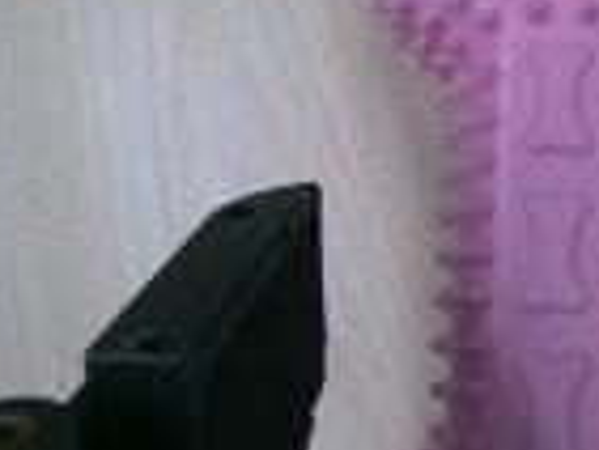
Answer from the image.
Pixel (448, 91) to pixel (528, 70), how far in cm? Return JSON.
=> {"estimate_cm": 1.3}
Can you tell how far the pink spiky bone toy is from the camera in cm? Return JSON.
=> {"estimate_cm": 11.5}
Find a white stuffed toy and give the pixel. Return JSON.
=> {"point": null}
